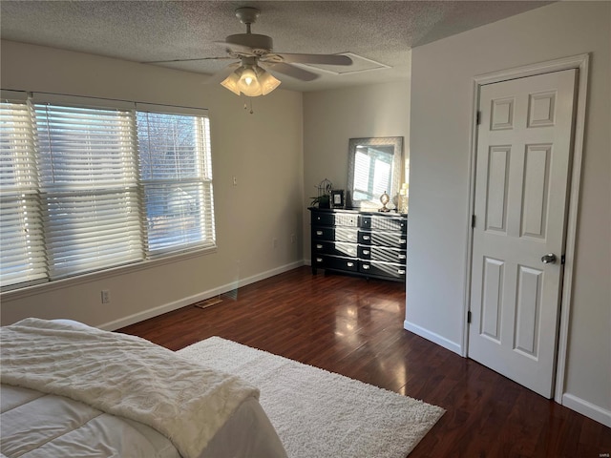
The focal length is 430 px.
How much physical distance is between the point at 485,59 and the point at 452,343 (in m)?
2.14

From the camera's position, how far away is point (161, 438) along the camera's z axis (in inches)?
55.7

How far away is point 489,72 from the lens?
9.63 ft

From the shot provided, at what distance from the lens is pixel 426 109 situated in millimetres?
3449

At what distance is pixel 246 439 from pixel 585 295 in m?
2.08

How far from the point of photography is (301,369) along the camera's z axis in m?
3.12

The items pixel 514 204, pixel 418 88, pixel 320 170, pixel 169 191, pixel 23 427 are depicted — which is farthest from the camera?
pixel 320 170

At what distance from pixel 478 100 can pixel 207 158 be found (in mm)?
2857

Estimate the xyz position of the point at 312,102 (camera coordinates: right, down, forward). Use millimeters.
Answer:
(99, -1746, 5941)

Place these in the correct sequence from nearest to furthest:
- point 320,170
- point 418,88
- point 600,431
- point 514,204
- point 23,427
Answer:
point 23,427 < point 600,431 < point 514,204 < point 418,88 < point 320,170

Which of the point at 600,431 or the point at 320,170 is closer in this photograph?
the point at 600,431

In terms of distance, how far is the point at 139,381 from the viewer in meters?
1.64

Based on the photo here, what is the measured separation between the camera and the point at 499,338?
3043mm

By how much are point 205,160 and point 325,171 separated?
1.86m

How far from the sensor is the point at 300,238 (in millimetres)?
6293

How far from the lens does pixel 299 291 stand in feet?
16.7

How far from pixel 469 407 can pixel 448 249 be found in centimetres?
121

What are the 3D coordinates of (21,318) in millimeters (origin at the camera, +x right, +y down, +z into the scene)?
(-2223, 699, 3369)

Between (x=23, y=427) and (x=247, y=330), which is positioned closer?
(x=23, y=427)

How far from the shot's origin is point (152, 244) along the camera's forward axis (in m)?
4.27

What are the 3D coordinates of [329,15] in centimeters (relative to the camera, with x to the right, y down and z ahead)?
(15, -134, 271)

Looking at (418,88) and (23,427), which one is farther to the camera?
(418,88)

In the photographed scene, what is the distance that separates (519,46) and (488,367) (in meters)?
2.21
